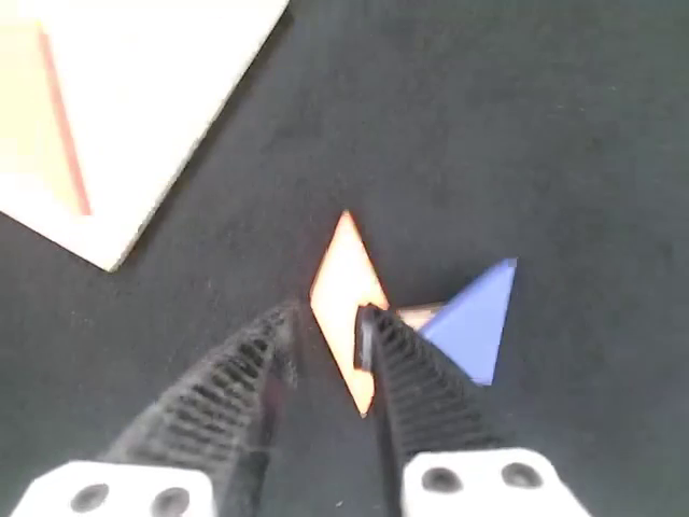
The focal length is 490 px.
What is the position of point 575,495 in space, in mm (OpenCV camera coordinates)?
(105, 108, 216)

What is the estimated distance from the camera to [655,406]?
0.222 meters

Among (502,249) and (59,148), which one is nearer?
(59,148)

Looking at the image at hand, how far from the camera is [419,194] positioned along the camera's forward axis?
19.5 centimetres

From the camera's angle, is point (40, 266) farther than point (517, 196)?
No

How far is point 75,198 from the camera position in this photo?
0.168m

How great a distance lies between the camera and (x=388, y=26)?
189mm

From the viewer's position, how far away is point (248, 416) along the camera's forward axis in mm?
89

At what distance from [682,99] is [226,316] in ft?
0.711

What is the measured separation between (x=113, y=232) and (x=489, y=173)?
14.5 cm

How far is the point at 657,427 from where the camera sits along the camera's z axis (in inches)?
8.77

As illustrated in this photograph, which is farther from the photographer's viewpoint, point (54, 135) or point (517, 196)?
point (517, 196)

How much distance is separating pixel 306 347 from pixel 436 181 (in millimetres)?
83

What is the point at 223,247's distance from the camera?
0.181 m

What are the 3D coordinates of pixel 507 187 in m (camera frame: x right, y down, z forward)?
(0.070, -0.026, 0.202)

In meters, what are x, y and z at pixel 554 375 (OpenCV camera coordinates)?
(0.093, 0.053, 0.211)

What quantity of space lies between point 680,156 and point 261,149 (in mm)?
184

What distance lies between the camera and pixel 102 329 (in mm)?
174

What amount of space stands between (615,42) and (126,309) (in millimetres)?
225

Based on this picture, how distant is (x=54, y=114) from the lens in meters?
0.166
